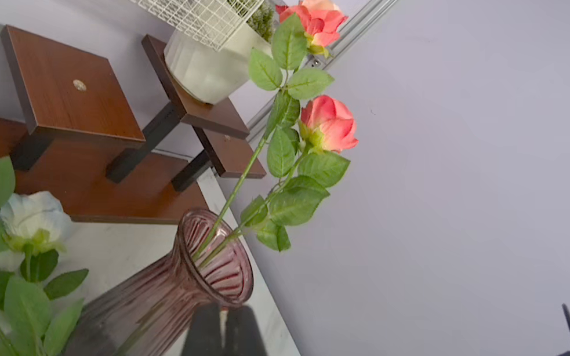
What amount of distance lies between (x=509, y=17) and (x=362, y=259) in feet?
1.581

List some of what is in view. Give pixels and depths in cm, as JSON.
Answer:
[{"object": "slim vase", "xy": [141, 324], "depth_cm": 39.2}]

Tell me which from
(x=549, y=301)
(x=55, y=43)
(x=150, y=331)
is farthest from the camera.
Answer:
(x=549, y=301)

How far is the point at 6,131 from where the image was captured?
500 mm

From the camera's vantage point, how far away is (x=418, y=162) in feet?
2.510

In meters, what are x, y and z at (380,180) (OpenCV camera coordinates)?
(0.177, -0.004, 0.798)

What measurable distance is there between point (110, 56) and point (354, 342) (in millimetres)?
642

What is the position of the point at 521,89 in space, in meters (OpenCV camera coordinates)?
(0.385, -0.145, 0.693)

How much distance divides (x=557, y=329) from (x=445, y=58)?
1.395ft

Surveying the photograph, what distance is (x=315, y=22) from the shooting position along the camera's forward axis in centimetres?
42.5

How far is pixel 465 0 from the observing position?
29.28 inches

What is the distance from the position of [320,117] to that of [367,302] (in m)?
0.443

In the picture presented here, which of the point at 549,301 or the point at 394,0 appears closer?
the point at 549,301

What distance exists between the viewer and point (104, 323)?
0.405 m

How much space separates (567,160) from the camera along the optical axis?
66.1 cm

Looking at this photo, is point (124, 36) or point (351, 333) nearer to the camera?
point (124, 36)

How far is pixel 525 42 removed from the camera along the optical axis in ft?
2.278

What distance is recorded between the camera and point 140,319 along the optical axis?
0.392 metres
